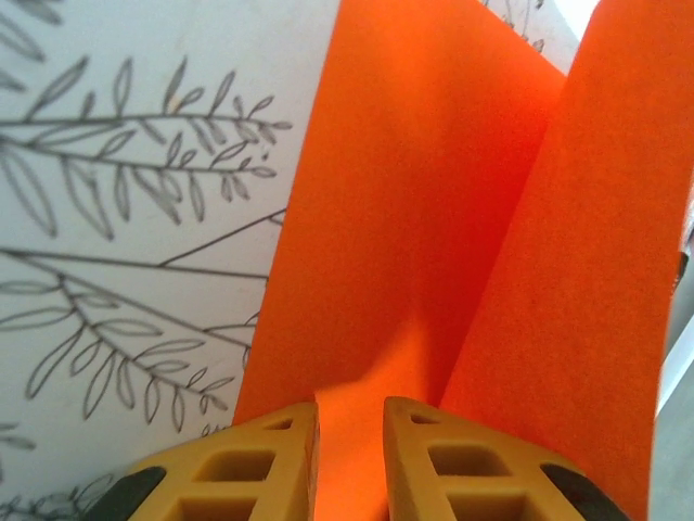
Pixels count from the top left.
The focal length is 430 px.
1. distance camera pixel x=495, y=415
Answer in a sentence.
Seen from the camera, pixel x=495, y=415 lies at a depth of 3.2 in.
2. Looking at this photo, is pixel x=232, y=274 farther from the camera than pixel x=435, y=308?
no
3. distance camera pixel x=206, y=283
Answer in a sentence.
In camera coordinates, pixel x=206, y=283 has a depth of 2.4 in.
